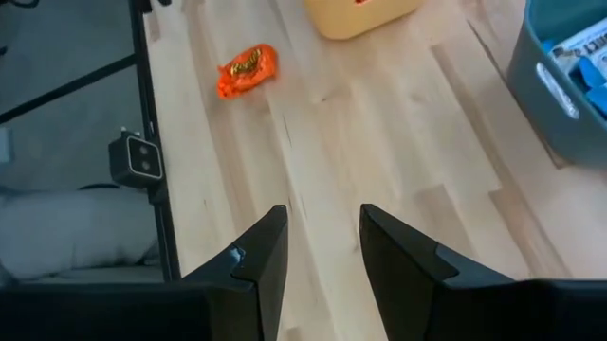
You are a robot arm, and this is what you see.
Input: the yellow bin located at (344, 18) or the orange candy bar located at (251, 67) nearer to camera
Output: the yellow bin
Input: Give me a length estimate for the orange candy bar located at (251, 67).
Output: 7.6 cm
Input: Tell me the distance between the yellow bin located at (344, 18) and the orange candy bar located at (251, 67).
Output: 11.2 cm
